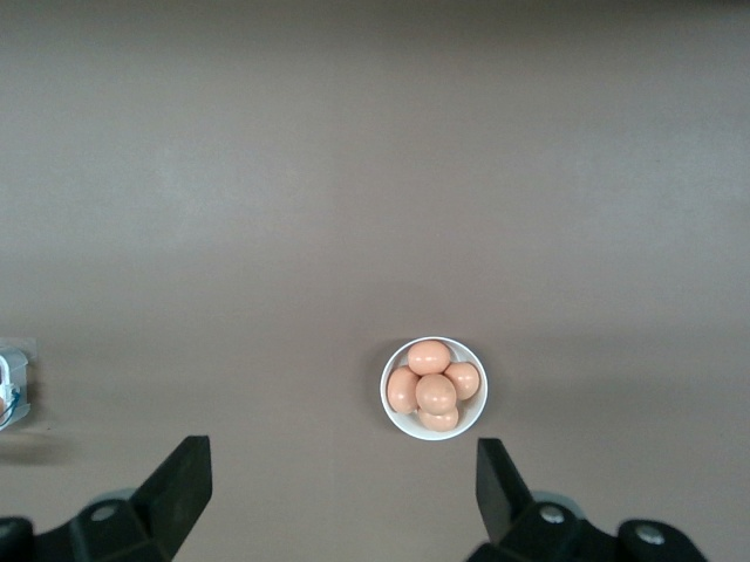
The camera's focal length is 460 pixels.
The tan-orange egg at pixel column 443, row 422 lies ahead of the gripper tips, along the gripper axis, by 32 cm.
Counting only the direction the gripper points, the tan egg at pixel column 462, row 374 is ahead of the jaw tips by 33 cm.
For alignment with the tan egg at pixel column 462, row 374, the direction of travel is right.
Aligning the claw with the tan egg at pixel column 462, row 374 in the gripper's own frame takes 11 cm right and 8 cm down.
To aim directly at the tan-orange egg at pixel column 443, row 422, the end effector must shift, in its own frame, down.
